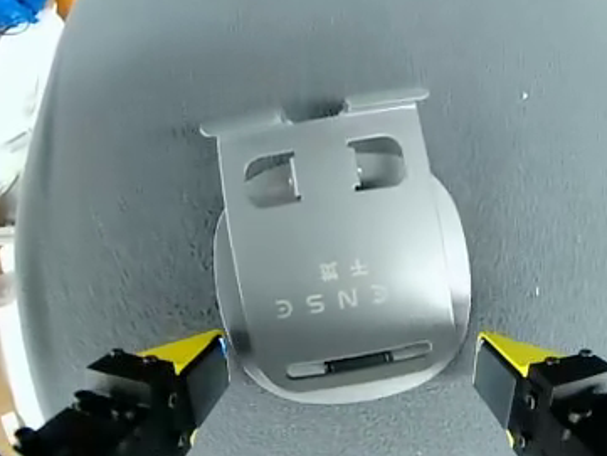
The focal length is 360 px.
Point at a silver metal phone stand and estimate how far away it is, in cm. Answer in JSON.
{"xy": [343, 254], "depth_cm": 9.6}
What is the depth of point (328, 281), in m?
0.095
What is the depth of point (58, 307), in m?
0.104
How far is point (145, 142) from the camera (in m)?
0.110
